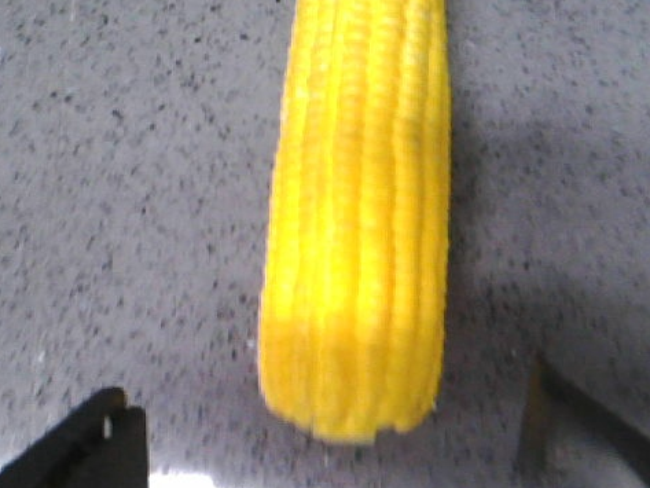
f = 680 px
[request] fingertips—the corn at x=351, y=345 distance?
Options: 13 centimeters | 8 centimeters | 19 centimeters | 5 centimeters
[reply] 5 centimeters
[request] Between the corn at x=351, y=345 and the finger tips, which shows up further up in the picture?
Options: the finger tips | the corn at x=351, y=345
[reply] the corn at x=351, y=345
